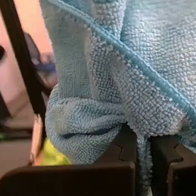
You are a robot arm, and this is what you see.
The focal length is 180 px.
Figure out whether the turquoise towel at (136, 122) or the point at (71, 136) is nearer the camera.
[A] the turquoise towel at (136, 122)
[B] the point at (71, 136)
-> [A]
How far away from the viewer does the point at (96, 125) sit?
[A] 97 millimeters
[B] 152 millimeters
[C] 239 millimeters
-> [A]
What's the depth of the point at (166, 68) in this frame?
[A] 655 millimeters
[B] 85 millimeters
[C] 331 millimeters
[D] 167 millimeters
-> [B]
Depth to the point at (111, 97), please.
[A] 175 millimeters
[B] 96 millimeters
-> [B]
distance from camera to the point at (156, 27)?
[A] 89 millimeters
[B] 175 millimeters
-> [A]
